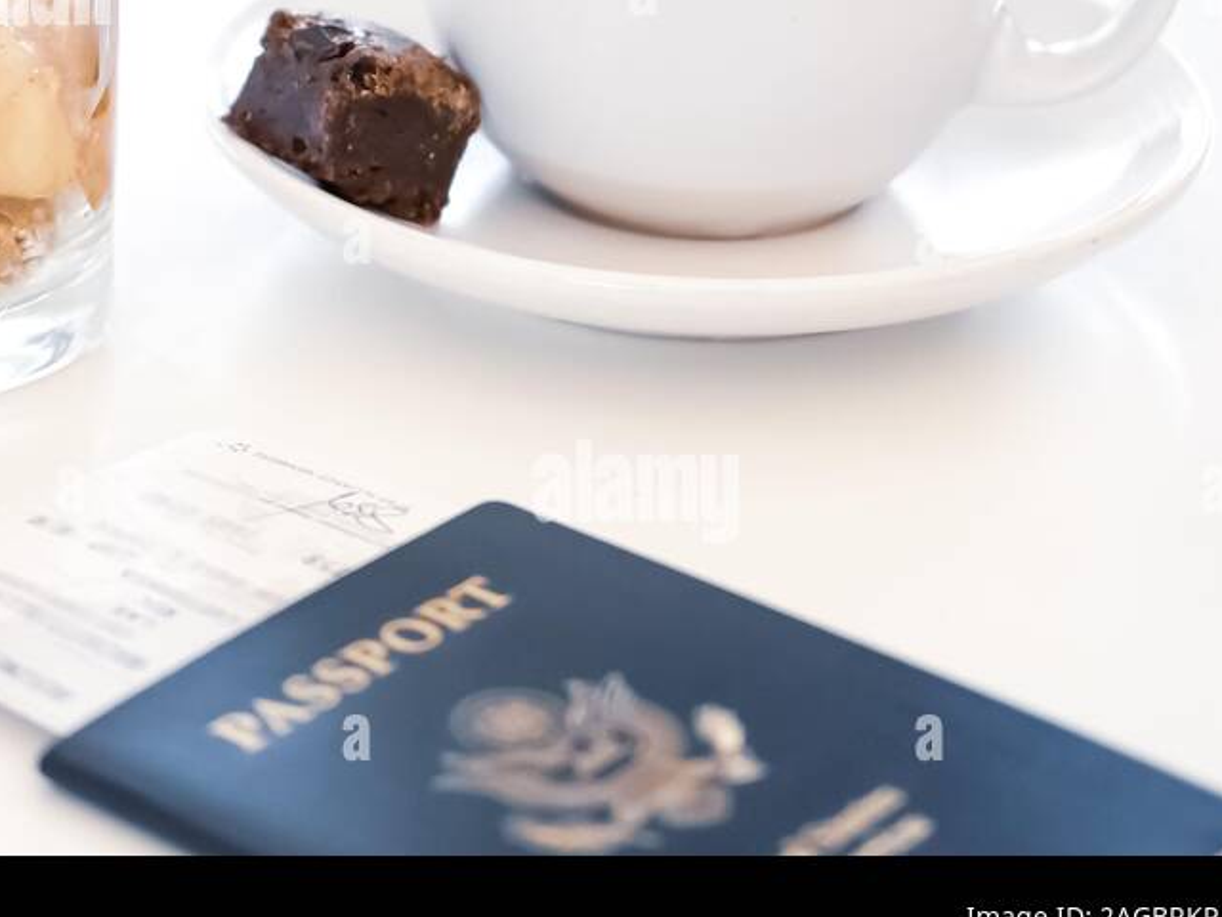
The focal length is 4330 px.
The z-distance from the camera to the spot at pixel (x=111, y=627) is 54 cm.
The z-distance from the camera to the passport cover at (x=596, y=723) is 52 cm.
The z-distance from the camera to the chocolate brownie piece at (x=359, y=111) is 61 cm.
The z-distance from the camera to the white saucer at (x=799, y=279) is 58 cm.
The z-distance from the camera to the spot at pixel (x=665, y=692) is 53 cm.
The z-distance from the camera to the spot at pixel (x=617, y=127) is 61 cm.
